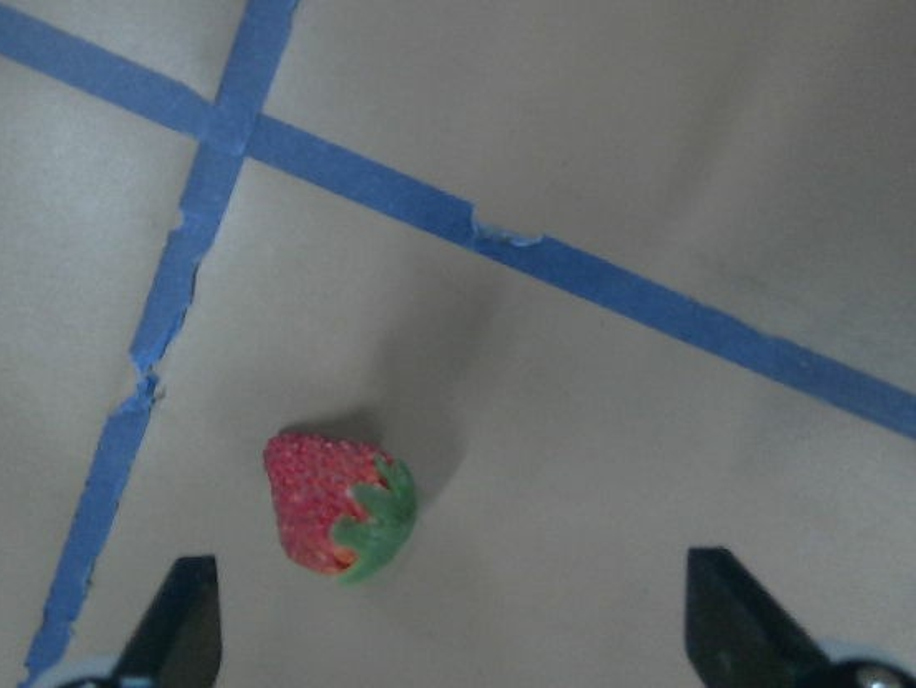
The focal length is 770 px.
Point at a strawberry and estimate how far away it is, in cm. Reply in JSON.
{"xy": [344, 498], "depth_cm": 16.3}
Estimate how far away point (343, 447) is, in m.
0.174
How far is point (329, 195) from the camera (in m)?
0.165
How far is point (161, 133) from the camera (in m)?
0.161
